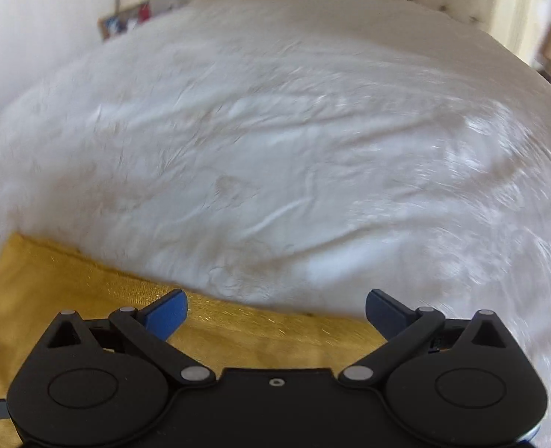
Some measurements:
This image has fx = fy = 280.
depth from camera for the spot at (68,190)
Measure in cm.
24.4 cm.
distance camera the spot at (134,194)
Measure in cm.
Approximately 23.3 cm.
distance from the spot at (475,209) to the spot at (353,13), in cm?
About 86.4 cm apart.
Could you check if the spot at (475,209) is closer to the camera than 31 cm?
Yes.
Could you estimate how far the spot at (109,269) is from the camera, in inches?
Estimated at 7.2 in.
